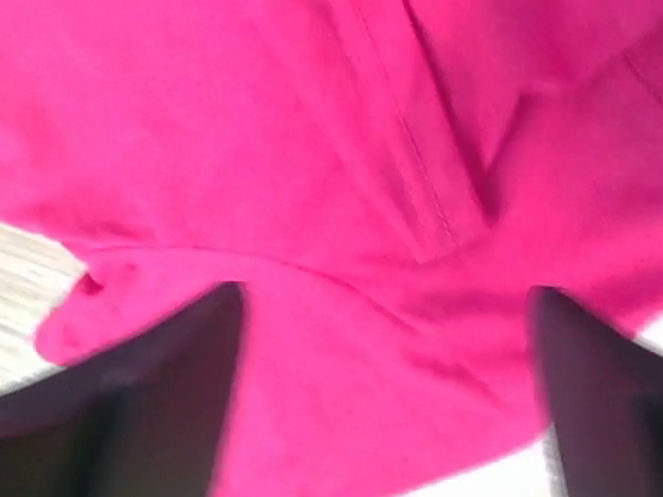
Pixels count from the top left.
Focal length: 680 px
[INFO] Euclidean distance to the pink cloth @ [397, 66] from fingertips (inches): 3.1
